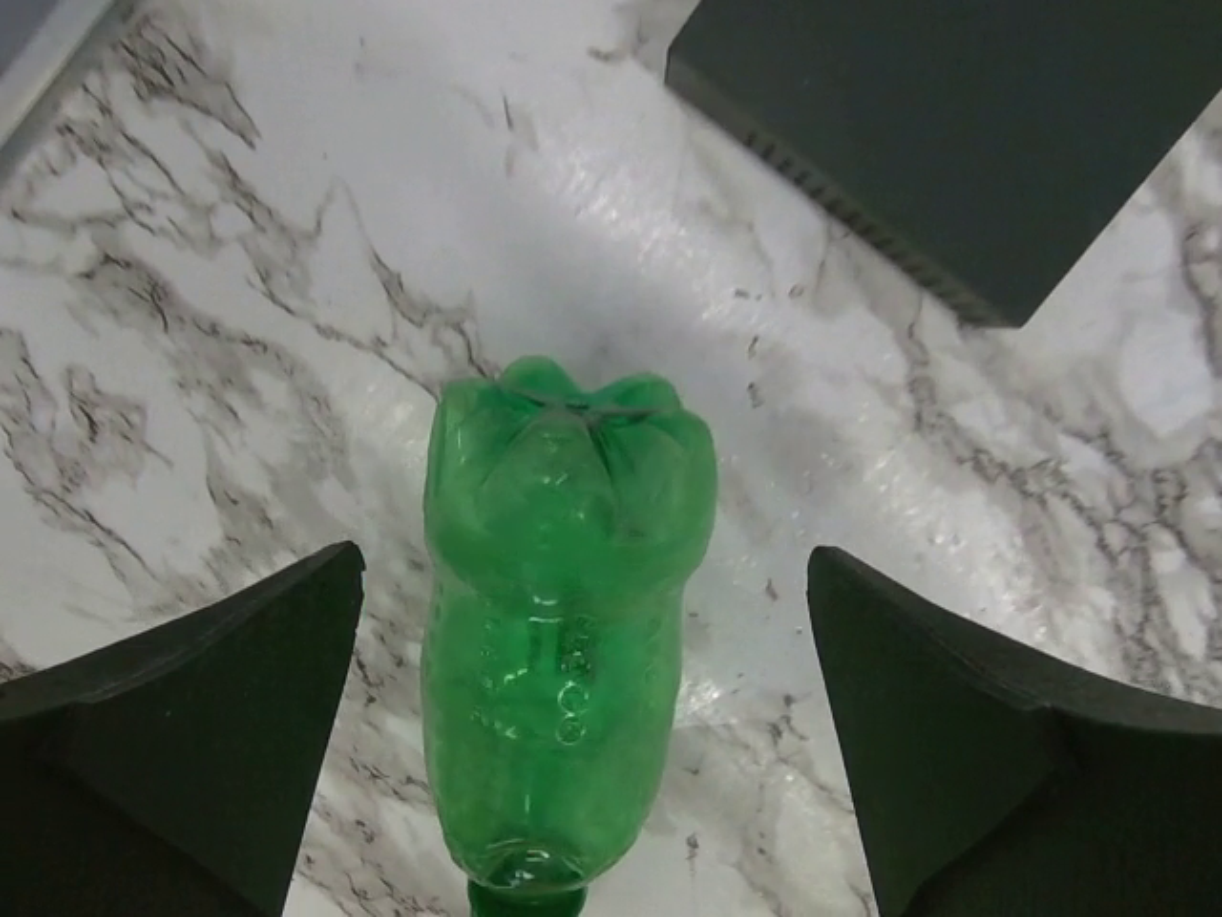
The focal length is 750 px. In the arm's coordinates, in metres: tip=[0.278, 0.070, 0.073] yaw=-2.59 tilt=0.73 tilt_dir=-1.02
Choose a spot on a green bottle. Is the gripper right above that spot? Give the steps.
Green bottle: at (569, 497)
Going straight down, the gripper lands at: (583, 562)
Offset right in the image ≈ -0.002 m
Offset up in the image ≈ 0.015 m
Image right, in the arm's axes = (cos(yaw), sin(yaw)) = (cos(-2.59), sin(-2.59)) = (-0.852, -0.524)
Image up, in the arm's axes = (-sin(yaw), cos(yaw)) = (0.524, -0.852)
Move = offset right × image right + offset up × image up = -0.002 × (-0.852, -0.524) + 0.015 × (0.524, -0.852) = (0.010, -0.012) m
Goal = tip + move = (0.278, 0.070) + (0.010, -0.012) = (0.288, 0.058) m
Length of the move = √(0.010² + (-0.012)²) = 0.016 m
Lined up (within 0.02 m)? 0.016 < 0.02, so yes
